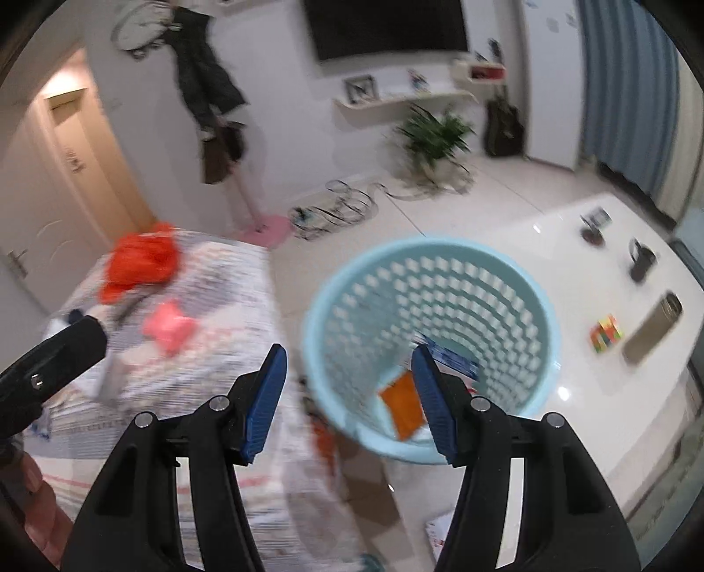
Question: How far back from the lens is pixel (163, 169)?
Answer: 130 cm from the camera.

Question: Which is closest to the camera between pixel (328, 195) and pixel (428, 152)?
Answer: That's pixel (428, 152).

Question: depth from camera for pixel (468, 357)
Answer: Roughly 43 cm from the viewpoint.

Question: what is distance of pixel (305, 83) to the camera
Answer: 125 cm, roughly.

Question: How far apart are pixel (163, 169) and pixel (305, 83) in real space, point to point?
Answer: Best guess: 102 cm.

Question: Q: distance between pixel (428, 152) and pixel (468, 357)?
Answer: Best guess: 142 cm.

Question: Where along the depth axis is pixel (130, 248), counting from the camera?
Answer: It's roughly 24 cm from the lens.

